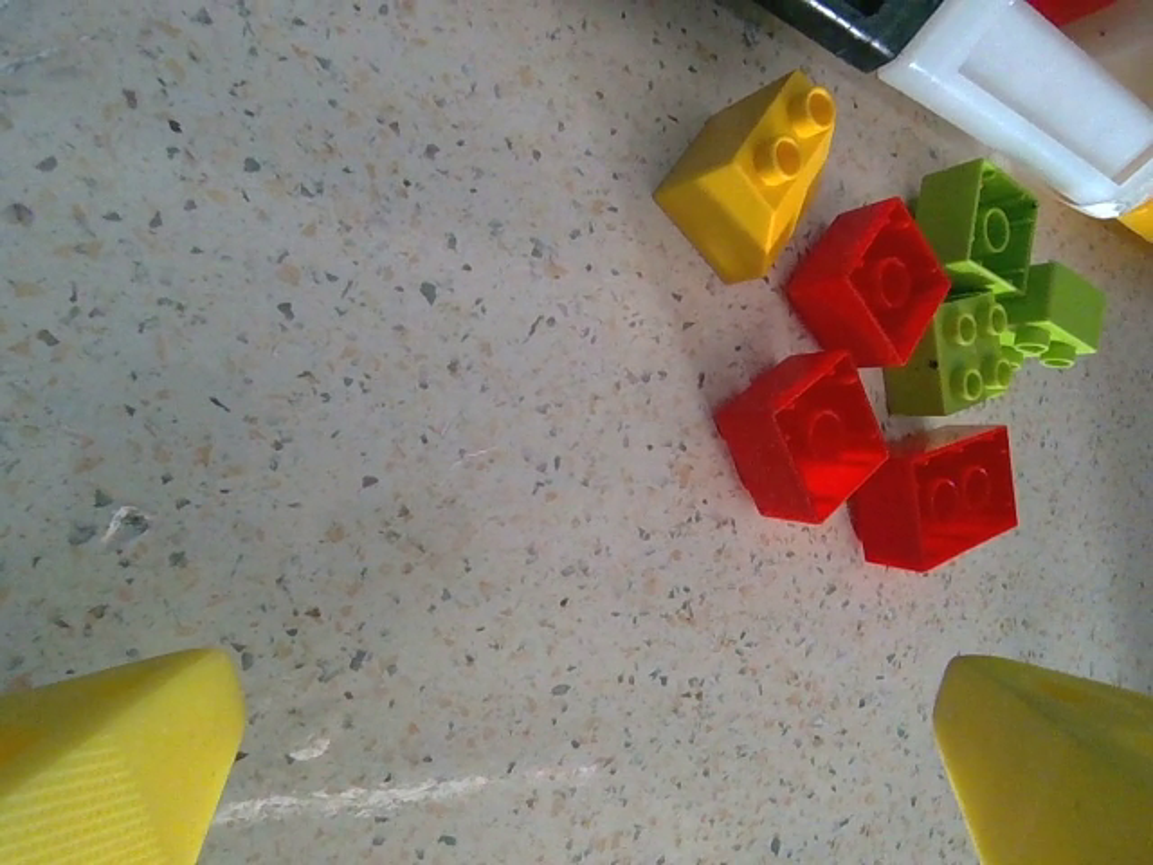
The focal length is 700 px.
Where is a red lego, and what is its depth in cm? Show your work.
Pixel: (802, 433)
Edge pixels: (773, 368), (835, 508)
Size in pixels = √((835 − 773)² + (508 − 368)²) = 153 px
Actual size ≈ 3.8 cm
Depth = focal length × actual size ÷ size in pixels = 700 × 3.8 ÷ 153 = 17.4 cm
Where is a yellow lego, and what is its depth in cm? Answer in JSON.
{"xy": [739, 188], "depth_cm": 15.1}
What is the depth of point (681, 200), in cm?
16.5
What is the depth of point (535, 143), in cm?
15.4
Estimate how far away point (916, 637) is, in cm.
22.5
